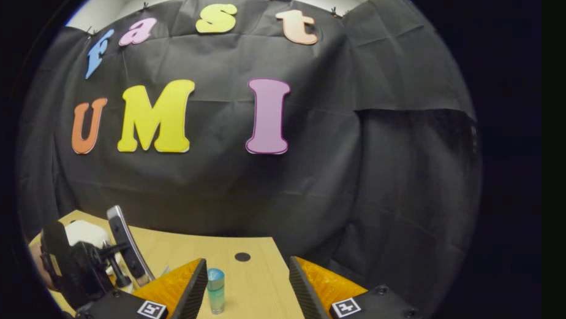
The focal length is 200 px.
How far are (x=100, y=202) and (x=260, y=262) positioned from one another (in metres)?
0.77

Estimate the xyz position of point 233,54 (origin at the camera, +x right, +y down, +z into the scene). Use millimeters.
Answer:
(-177, -507, 718)

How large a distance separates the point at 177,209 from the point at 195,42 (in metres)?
0.82

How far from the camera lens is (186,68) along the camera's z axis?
674 mm

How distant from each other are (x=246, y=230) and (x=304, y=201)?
28.1 cm

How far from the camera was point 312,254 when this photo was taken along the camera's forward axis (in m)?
0.89

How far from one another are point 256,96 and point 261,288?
2.470 ft

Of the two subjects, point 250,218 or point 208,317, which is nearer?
point 208,317

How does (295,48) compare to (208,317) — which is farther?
(295,48)

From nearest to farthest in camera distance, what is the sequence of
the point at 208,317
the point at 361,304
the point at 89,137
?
the point at 361,304, the point at 208,317, the point at 89,137

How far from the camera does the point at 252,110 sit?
0.74m

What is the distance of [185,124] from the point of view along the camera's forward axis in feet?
2.27

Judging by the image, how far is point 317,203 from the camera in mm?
844

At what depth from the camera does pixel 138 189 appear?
655 millimetres

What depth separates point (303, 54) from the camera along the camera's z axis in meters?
0.79

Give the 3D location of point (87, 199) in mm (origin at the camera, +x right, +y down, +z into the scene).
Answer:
(-895, 170, 582)

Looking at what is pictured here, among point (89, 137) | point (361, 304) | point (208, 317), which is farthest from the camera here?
point (89, 137)

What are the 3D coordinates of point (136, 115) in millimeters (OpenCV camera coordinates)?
(-565, -233, 637)

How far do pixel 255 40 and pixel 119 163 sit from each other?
2.731 ft

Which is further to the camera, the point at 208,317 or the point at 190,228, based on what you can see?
the point at 190,228

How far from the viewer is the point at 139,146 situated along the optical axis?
65.1 cm

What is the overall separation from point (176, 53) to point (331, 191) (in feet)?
3.12

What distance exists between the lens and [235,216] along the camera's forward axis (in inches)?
30.03
